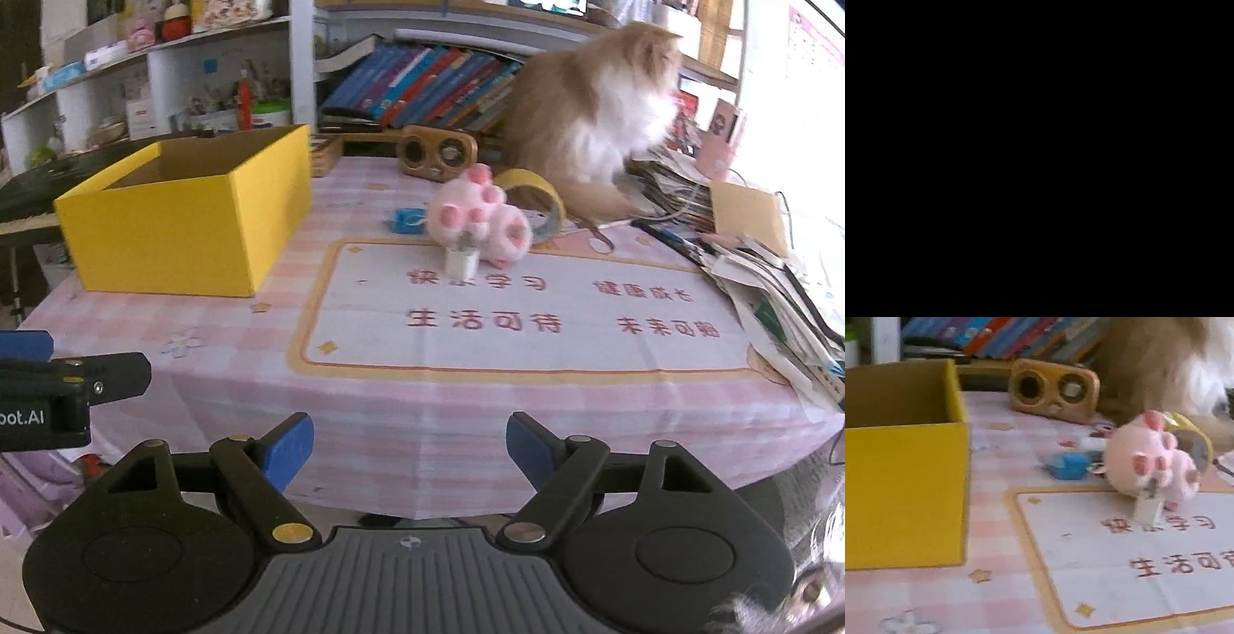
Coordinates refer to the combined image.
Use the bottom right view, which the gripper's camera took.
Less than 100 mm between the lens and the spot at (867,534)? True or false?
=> False
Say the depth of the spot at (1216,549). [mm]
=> 395
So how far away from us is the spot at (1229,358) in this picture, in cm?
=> 63.6
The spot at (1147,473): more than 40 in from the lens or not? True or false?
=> False
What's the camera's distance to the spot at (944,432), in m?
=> 0.268
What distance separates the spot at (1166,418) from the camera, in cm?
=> 48.1
